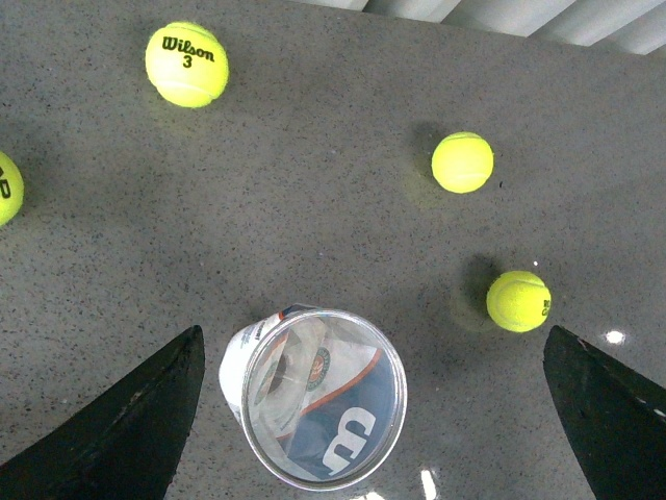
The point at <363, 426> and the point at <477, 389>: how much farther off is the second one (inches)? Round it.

10 inches

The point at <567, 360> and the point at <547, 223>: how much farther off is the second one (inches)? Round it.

18 inches

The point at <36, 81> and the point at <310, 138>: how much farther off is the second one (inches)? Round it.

4 inches

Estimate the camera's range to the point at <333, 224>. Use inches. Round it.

17 inches

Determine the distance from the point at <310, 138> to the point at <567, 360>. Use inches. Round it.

15 inches

